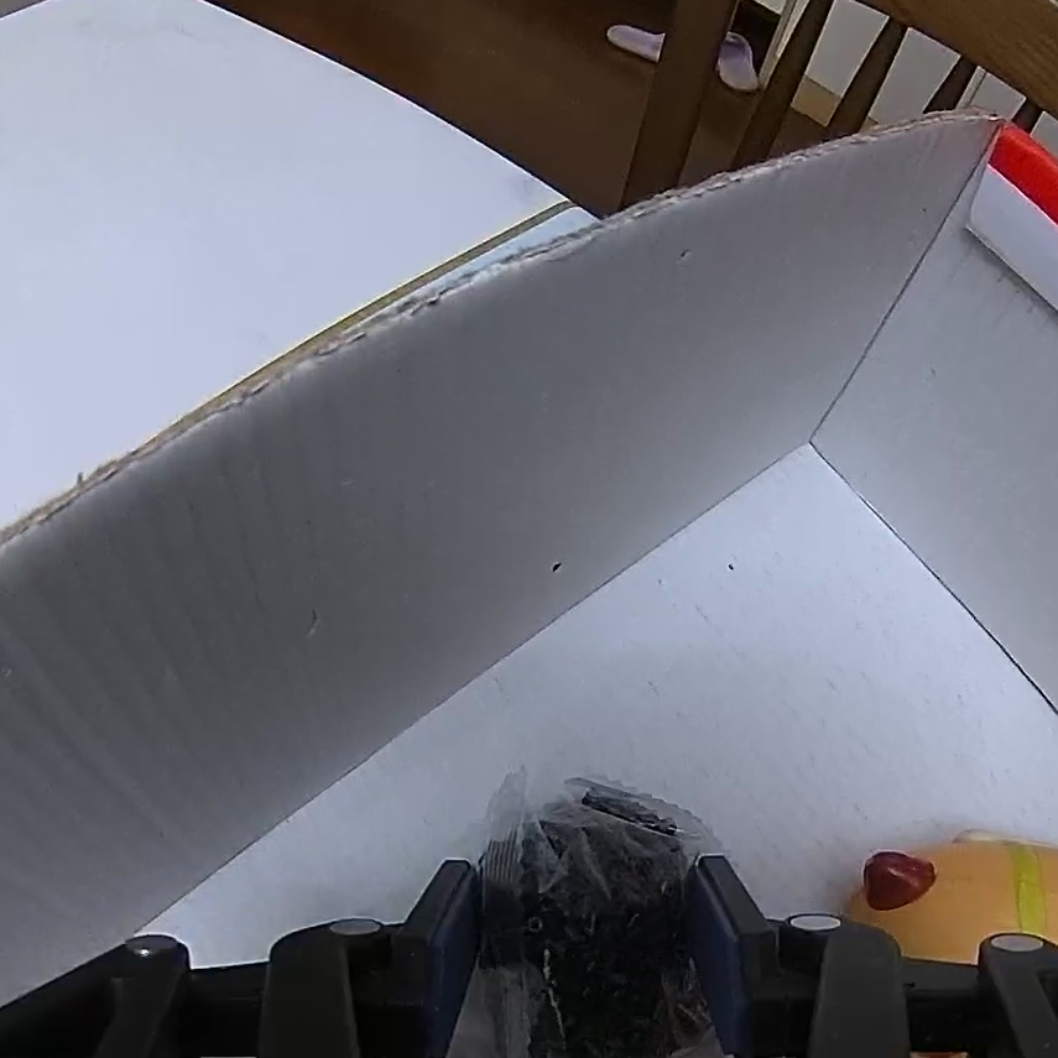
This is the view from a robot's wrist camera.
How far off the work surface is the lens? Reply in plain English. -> The camera is 7.0 in above the work surface.
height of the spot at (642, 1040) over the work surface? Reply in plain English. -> The spot at (642, 1040) is 1.1 in above the work surface.
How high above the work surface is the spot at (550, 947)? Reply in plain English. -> Relative to the work surface, the height of the spot at (550, 947) is 1.2 in.
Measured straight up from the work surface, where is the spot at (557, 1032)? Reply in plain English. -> Relative to the work surface, the height of the spot at (557, 1032) is 1.1 in.
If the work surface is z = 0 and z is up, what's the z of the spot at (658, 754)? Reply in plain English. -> The spot at (658, 754) is 0.0 in above the work surface.
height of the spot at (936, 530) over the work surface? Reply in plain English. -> The spot at (936, 530) is 0.6 in above the work surface.
